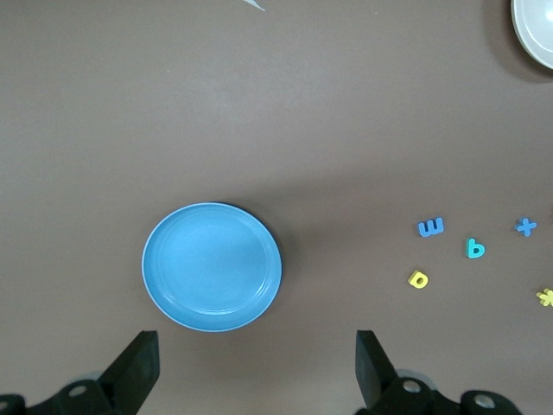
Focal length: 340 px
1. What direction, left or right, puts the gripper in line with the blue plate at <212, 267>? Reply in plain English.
To line up with the blue plate at <212, 267>, the gripper must shift left.
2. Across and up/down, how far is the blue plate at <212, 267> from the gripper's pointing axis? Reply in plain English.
To line the gripper up with the blue plate at <212, 267> in its own frame, it should move 8.9 centimeters left and 5.0 centimeters down.
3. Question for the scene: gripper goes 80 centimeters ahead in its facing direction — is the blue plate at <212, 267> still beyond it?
No.
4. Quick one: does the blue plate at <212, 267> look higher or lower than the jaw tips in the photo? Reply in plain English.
In the photo, the blue plate at <212, 267> appears higher than the jaw tips.
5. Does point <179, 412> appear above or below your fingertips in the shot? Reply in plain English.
Point <179, 412> appears below the fingertips in the shot.
